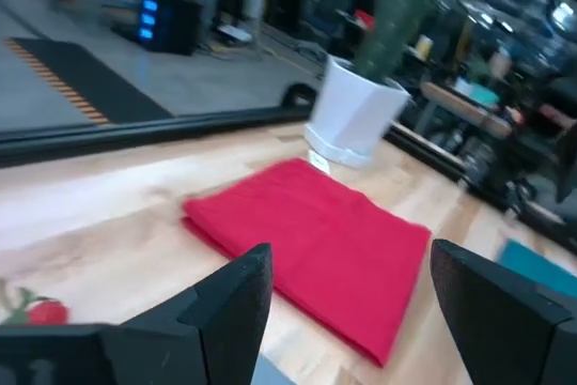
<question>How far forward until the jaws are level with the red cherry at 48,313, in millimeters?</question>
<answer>59 mm</answer>
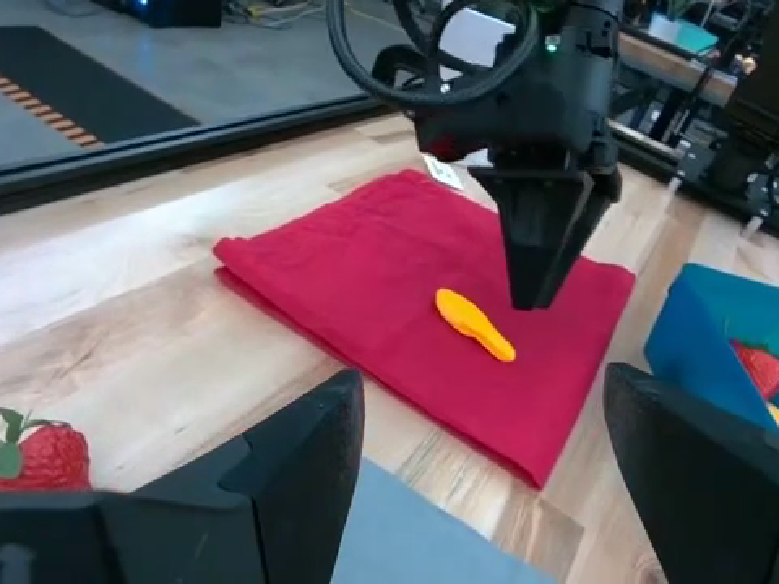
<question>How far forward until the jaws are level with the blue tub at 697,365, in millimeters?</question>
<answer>187 mm</answer>
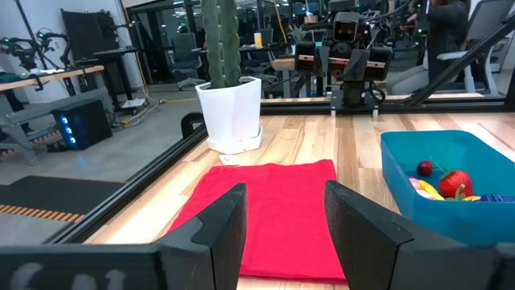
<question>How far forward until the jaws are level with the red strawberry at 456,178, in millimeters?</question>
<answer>211 mm</answer>
